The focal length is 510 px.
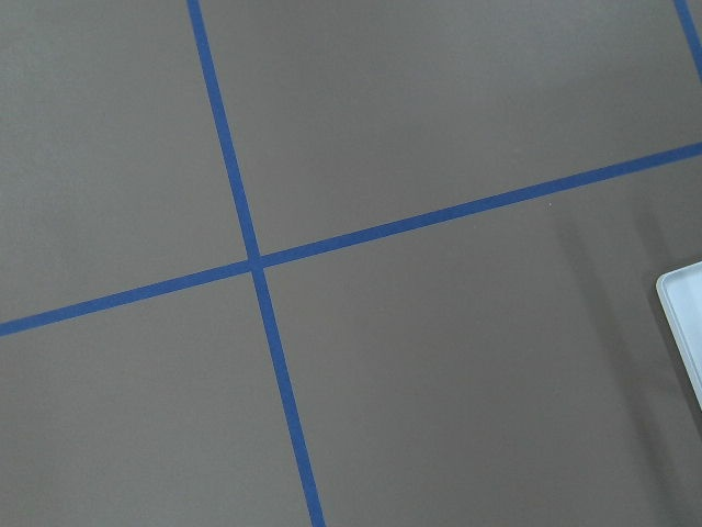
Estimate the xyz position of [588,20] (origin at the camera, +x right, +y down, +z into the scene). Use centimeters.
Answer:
(20.0, -20.8, 42.9)

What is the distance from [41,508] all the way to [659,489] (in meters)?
0.483

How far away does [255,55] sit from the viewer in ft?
1.412

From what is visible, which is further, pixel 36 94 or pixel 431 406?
pixel 36 94

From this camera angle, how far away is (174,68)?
1.412 ft

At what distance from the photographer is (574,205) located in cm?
41.5

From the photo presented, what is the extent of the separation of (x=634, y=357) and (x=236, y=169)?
0.354 metres

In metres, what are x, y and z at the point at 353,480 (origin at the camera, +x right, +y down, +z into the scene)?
(0.002, 0.166, 0.397)

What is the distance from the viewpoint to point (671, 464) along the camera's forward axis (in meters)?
0.395

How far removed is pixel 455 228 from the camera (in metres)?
0.414

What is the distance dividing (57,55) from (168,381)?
292 millimetres

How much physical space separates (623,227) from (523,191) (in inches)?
3.35

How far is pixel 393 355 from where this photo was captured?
40.6 centimetres

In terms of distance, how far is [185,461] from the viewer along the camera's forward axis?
0.400 metres

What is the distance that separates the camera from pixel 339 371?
0.405 metres

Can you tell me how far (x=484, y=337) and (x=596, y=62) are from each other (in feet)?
0.816

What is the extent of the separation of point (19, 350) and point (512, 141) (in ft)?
1.430

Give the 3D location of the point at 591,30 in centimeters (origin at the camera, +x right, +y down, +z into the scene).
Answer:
(20.2, -19.9, 42.8)

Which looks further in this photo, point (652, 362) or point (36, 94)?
point (36, 94)

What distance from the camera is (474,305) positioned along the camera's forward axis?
1.340 ft
